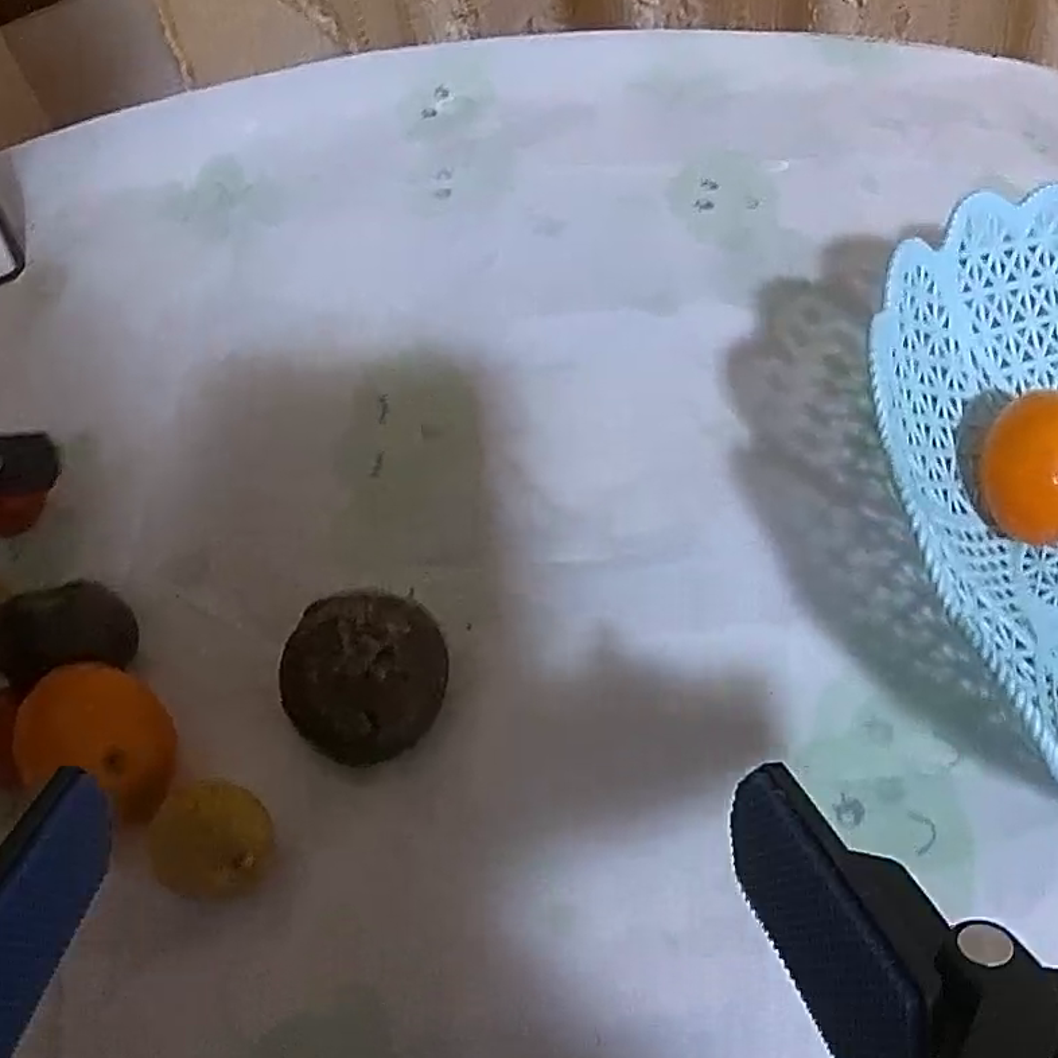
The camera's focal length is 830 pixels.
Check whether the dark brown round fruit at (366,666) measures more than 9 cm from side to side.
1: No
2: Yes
1

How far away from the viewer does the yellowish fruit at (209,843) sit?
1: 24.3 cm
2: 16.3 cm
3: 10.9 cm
2

